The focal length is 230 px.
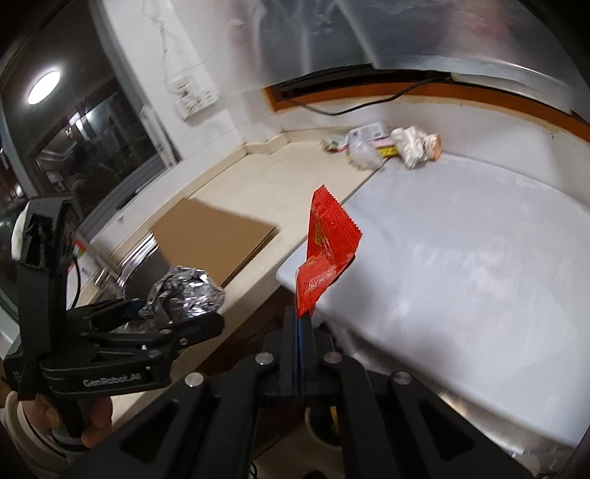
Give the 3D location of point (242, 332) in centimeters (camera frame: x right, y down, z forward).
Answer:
(-7.8, 11.7, 31.1)

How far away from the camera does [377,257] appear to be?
0.826 feet

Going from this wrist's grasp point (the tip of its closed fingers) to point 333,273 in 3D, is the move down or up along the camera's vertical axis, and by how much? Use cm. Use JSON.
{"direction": "up", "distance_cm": 2.6}

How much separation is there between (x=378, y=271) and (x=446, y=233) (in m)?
0.104

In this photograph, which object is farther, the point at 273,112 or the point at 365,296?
the point at 273,112

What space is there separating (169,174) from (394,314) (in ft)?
2.419

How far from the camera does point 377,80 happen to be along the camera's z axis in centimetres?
34.6

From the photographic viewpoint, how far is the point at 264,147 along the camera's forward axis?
666mm

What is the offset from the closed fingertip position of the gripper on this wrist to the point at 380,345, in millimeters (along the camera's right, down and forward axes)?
(76, 47, 54)

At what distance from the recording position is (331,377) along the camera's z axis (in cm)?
7.2

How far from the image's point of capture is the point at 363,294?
0.739 feet

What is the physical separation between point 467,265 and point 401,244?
3.39 inches

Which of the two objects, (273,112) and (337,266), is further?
(273,112)

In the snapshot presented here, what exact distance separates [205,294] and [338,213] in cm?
11.0

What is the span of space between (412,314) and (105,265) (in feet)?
2.324

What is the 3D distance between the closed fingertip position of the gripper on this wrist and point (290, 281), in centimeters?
14.7

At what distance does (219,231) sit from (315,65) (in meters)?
0.392

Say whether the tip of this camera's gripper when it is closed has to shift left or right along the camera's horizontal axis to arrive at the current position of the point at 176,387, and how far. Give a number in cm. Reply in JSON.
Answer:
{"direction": "left", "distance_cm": 4.0}

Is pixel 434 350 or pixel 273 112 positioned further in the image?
pixel 273 112

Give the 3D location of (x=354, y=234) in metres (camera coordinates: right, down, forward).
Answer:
(0.030, -0.009, 0.112)

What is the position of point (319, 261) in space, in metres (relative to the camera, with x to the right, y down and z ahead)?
(0.013, 0.005, 0.125)

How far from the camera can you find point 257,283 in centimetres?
29.2

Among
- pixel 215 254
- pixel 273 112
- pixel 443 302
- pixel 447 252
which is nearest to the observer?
pixel 443 302

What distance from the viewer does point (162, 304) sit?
156 mm

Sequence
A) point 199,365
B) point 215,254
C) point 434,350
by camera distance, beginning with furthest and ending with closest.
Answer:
1. point 215,254
2. point 199,365
3. point 434,350

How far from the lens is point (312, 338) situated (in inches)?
3.61

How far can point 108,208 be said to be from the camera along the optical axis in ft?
1.954
